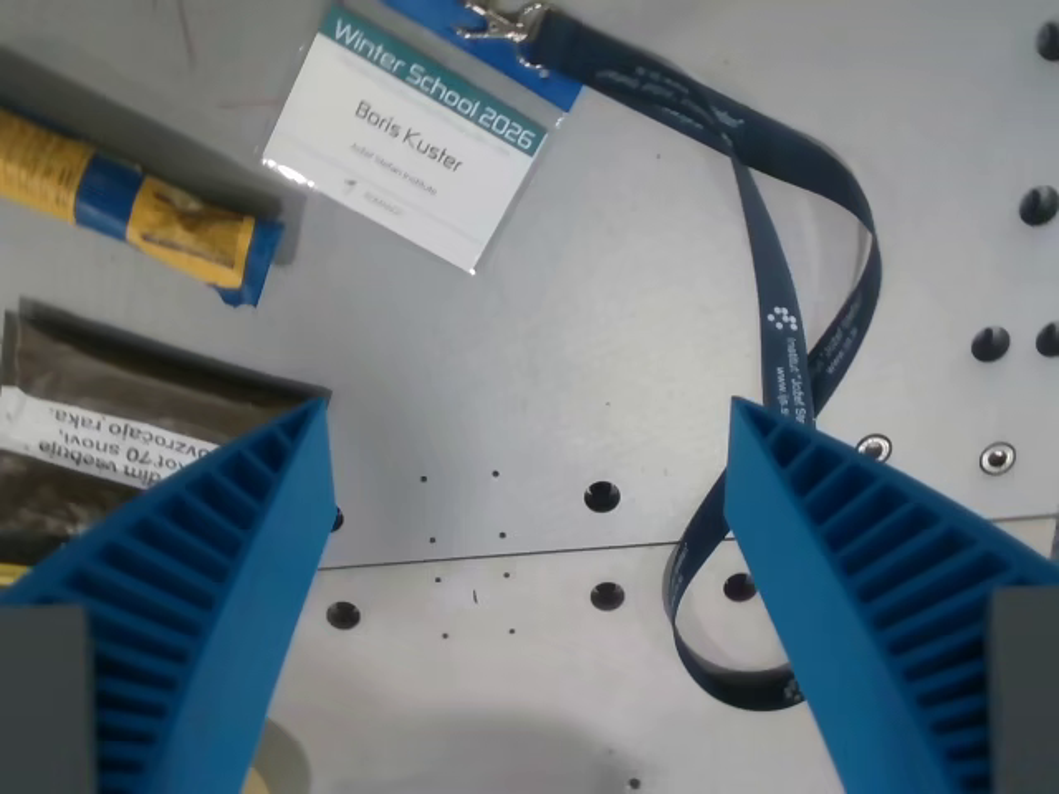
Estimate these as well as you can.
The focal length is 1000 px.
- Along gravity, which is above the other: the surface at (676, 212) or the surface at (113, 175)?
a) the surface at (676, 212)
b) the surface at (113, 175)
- b
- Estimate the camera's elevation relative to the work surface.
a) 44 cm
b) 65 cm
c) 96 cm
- a
